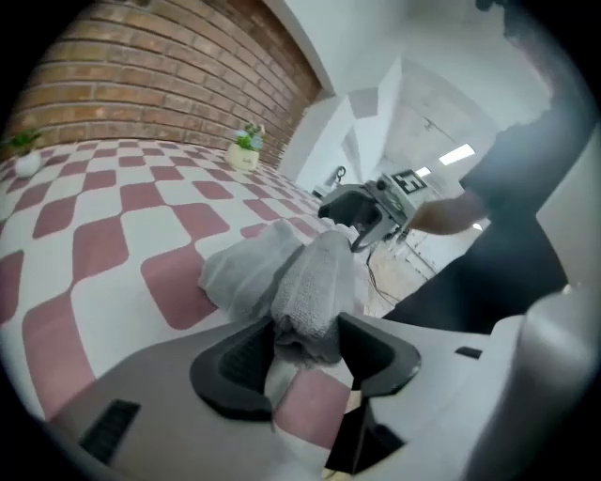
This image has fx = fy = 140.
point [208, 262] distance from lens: 12.9 cm
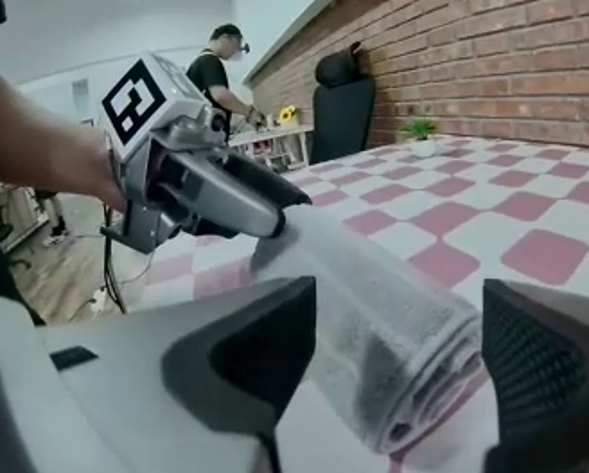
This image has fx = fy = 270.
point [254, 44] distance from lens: 258.2 cm
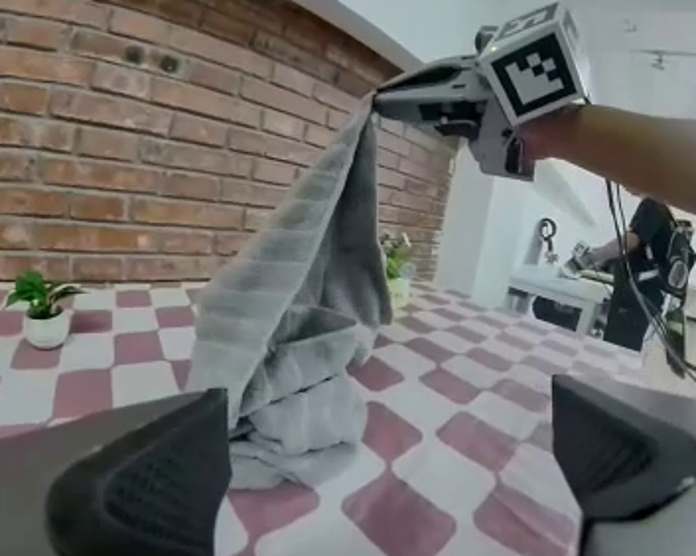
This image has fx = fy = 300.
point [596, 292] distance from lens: 127.3 cm
